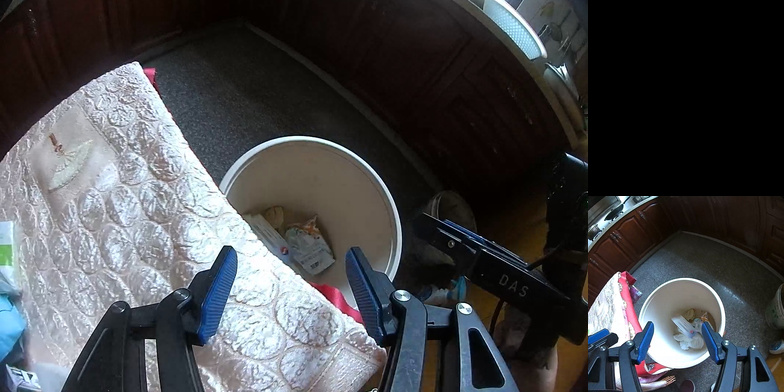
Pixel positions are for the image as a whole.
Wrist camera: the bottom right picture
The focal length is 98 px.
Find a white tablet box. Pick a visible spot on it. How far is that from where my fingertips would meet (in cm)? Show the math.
Where the fingertips would meet: pixel (676, 326), depth: about 12.9 cm
White tablet box: pixel (685, 326), depth: about 44.7 cm
Ahead = object depth - fingertip depth = 44.7 - 12.9 = 31.8 cm
Right of the fingertips: about 4.1 cm
Down from the fingertips: about 9.0 cm
Distance = sqrt(ahead^2 + right^2 + down^2) = sqrt(31.8^2 + 4.1^2 + 9.0^2) = 33.3 cm
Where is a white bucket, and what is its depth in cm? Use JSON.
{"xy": [647, 310], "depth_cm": 33.5}
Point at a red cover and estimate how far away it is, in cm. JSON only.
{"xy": [626, 300], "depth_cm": 29.9}
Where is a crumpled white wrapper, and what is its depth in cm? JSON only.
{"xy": [689, 342], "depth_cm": 42.2}
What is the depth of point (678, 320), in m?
0.46
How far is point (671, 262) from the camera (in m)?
1.10
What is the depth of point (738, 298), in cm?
62.8
